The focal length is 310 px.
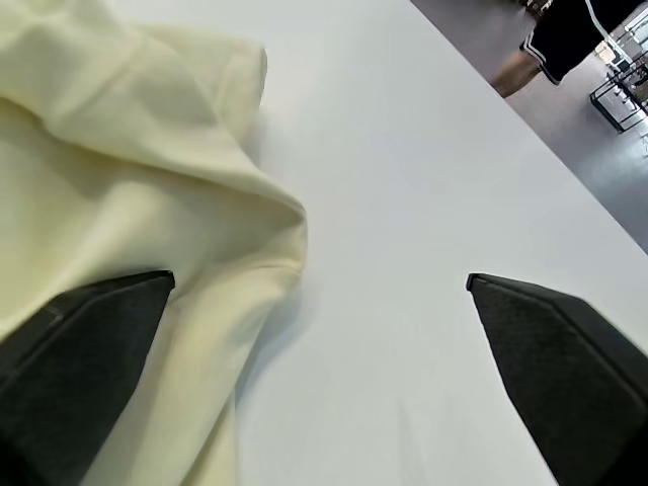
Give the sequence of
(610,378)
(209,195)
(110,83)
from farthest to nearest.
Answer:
(209,195) > (110,83) > (610,378)

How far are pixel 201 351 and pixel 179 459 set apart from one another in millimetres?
29

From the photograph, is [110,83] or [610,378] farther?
[110,83]

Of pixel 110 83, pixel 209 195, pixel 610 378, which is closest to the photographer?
pixel 610 378

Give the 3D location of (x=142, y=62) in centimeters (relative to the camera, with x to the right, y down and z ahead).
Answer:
(-4.7, -5.1, 8.0)

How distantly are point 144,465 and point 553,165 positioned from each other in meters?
0.473

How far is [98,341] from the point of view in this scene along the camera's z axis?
0.216ft

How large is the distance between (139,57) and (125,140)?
0.84 inches

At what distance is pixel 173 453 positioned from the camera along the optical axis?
0.085 m

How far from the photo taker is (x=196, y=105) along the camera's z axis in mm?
94

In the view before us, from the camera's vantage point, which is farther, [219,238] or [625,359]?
[219,238]

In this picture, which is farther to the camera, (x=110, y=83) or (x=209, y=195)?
(x=209, y=195)

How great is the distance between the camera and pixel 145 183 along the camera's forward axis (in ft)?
0.288

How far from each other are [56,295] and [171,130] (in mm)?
52

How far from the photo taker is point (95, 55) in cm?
7.3

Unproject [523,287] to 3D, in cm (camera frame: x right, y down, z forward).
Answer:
(5.1, 0.7, 7.7)

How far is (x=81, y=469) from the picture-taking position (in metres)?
0.065

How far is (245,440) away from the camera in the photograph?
10.0cm

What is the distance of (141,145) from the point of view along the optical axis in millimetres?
82

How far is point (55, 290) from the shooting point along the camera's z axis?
0.070 meters

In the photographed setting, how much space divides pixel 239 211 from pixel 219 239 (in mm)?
12

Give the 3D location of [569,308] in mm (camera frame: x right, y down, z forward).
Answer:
(51, 10, 63)

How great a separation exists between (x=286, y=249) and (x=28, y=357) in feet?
0.262
